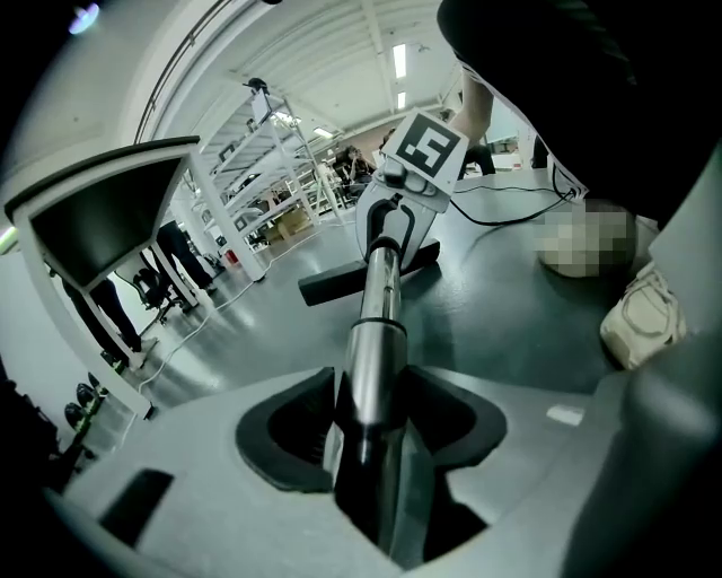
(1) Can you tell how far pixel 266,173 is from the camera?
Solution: 1370 millimeters
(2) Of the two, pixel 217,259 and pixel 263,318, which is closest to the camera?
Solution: pixel 263,318
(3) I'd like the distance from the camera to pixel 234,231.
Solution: 624 millimeters
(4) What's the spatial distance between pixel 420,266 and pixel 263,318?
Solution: 420 millimeters
